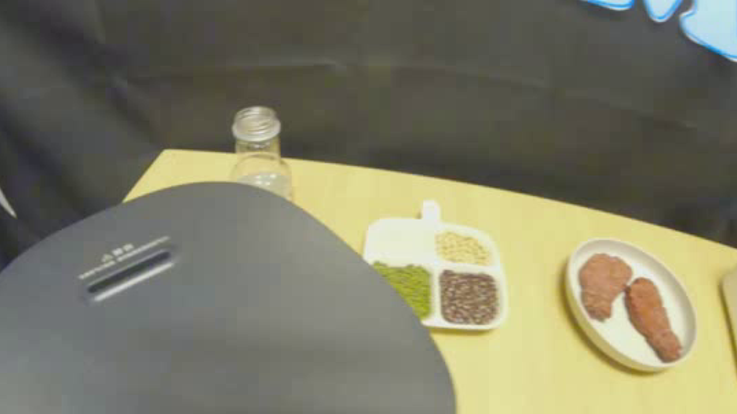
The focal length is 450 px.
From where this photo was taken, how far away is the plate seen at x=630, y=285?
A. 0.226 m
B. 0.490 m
B
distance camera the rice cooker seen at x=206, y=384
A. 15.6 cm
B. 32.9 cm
A
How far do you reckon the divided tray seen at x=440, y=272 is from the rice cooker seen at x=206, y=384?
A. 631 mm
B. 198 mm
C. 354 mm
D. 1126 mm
C
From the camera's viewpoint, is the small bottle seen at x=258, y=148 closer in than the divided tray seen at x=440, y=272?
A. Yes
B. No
A
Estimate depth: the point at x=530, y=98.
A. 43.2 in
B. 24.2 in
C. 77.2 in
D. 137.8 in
B
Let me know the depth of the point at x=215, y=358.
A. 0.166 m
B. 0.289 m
A
